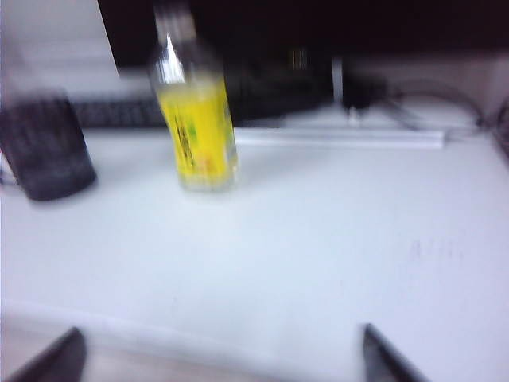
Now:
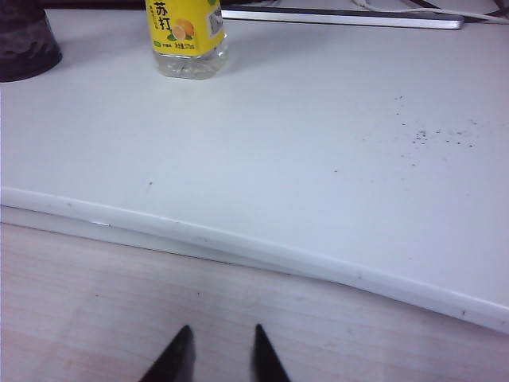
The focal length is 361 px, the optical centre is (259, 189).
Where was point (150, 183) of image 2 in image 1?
[173, 300]
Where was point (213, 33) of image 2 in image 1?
[228, 157]
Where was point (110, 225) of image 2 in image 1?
[135, 343]
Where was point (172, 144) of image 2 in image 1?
[193, 260]
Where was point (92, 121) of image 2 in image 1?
[122, 238]
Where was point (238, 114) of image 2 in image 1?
[250, 229]
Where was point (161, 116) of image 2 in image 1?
[182, 232]
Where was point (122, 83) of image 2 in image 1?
[148, 201]
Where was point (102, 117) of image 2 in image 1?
[131, 234]
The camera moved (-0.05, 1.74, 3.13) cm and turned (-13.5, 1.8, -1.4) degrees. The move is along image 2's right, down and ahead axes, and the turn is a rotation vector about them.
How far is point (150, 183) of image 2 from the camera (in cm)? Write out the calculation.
Match in image 1: (173, 300)
Lens distortion: small
With the camera's turn undone = (173, 300) rotated by (13.5, -1.8, 1.4) degrees = (163, 210)
Disparity in y = 210 - 183 = 27 px
Pixels from centre = 210 - 189 = 21 px
Depth = (focal length * move down - pixels from centre * move ahead) / disparity = (361 * 1.74 - 21 * 3.13) / 27 = (628.14 - 65.73) / 27 = 562.41 / 27 = 20.8 cm
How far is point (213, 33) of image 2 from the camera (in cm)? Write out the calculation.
Match in image 1: (228, 157)
Lens distortion: small
With the camera's turn undone = (228, 157) rotated by (13.5, -1.8, 1.4) degrees = (217, 67)
Disparity in y = 67 - 33 = 34 px
Pixels from centre = 67 - 189 = -122 px
Depth = (focal length * move down - pixels from centre * move ahead) / disparity = (361 * 1.74 - (-122) * 3.13) / 34 = (628.14 - (-381.86)) / 34 = 1010 / 34 = 29.7 cm
